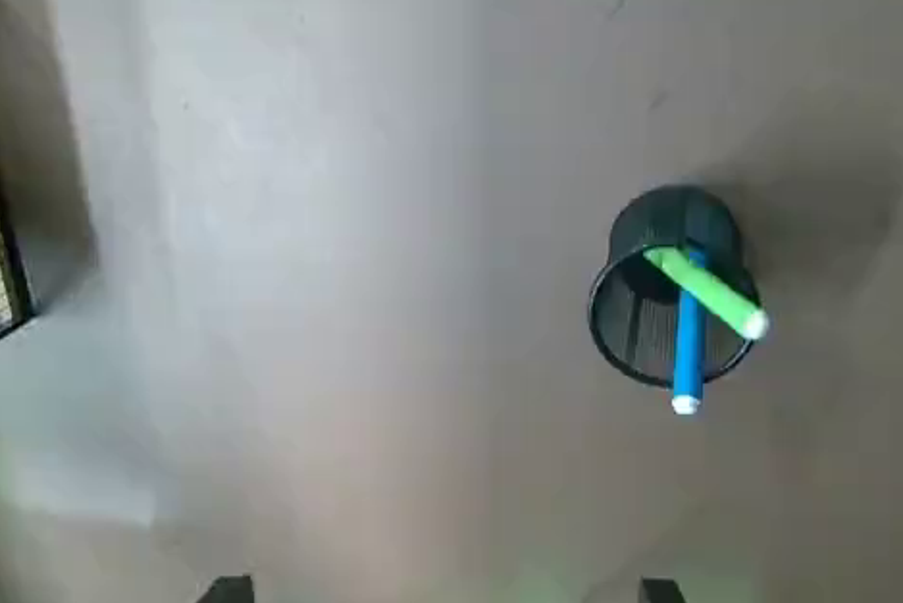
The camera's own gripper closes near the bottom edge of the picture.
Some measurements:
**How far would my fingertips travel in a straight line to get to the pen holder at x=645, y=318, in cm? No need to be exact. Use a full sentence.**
The pen holder at x=645, y=318 is located 35 centimetres from the end effector's fingertips.

